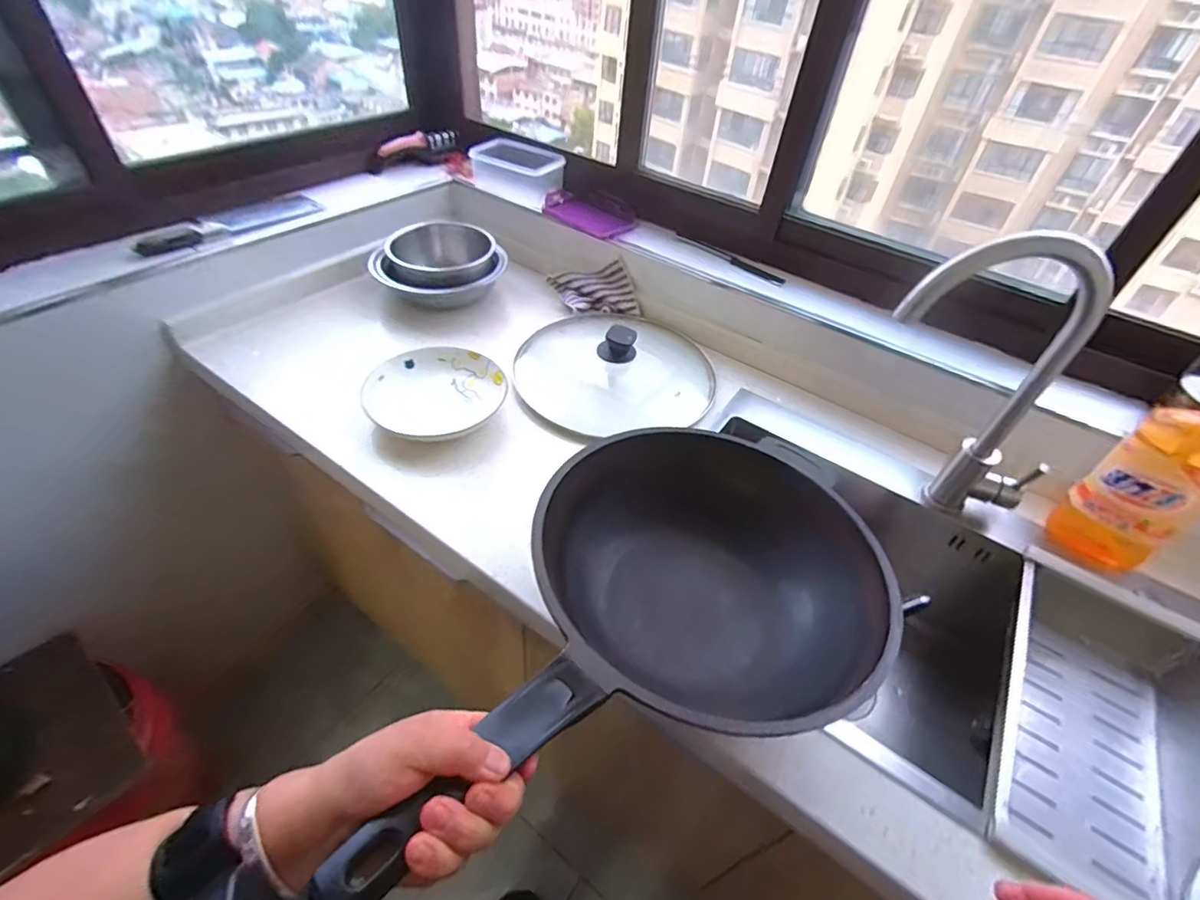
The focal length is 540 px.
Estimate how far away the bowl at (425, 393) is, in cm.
79.8
